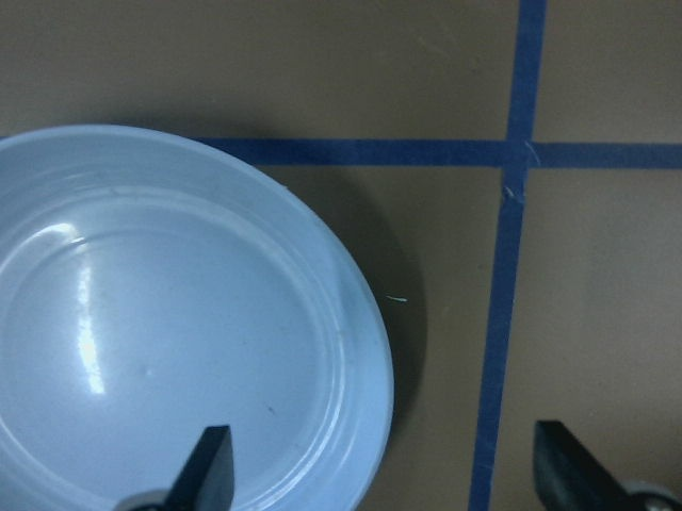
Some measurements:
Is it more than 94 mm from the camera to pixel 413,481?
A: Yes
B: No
A
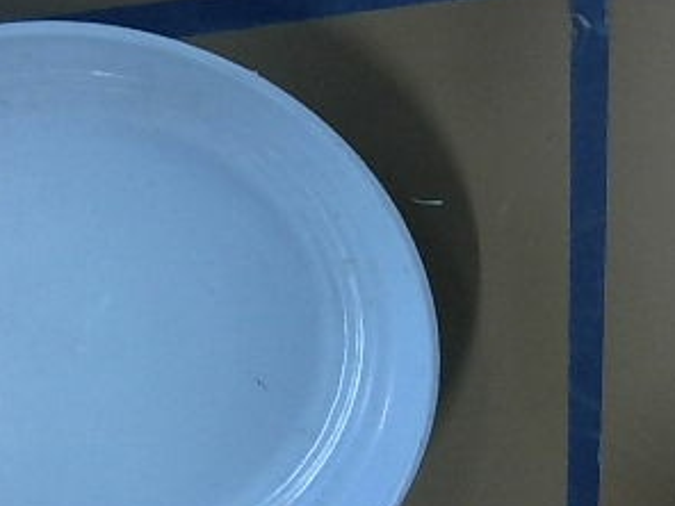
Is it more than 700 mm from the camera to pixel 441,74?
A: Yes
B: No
B
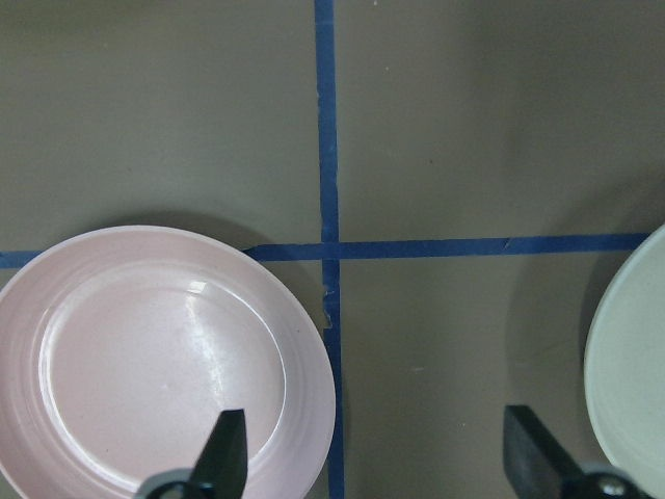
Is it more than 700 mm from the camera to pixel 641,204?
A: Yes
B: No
B
